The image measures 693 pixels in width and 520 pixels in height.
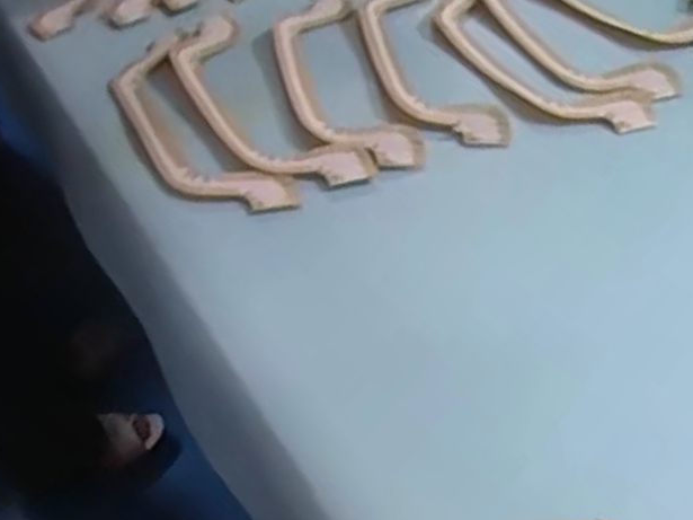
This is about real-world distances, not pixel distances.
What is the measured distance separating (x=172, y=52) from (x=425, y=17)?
231 mm

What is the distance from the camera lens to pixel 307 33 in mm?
781

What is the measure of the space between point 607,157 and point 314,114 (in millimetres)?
230

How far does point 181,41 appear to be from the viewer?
2.539 feet

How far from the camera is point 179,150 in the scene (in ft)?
2.167

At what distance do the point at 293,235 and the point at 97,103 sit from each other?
0.225 metres

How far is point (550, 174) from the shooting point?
628 mm

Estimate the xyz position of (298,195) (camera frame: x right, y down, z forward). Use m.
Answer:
(-0.036, -0.047, 0.631)

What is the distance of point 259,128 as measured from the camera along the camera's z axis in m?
0.702

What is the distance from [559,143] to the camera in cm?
65.7

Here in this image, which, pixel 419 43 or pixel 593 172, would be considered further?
pixel 419 43

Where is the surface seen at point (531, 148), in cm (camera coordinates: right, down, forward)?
(14.2, -8.5, 65.4)

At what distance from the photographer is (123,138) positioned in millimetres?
652

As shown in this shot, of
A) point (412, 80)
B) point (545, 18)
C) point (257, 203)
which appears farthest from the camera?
point (545, 18)

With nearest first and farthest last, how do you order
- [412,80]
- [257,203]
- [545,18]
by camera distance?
1. [257,203]
2. [412,80]
3. [545,18]

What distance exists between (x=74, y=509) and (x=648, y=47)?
40.30 inches

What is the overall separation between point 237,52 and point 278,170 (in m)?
0.180

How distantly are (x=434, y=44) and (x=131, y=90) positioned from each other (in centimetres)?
26.2

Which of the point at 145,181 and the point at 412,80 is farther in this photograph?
the point at 412,80

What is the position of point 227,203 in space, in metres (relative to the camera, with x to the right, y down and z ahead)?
(-0.086, -0.040, 0.619)

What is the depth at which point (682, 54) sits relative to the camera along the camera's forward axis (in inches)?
29.03

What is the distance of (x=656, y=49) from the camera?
2.457 ft

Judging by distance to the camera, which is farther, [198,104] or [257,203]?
[198,104]
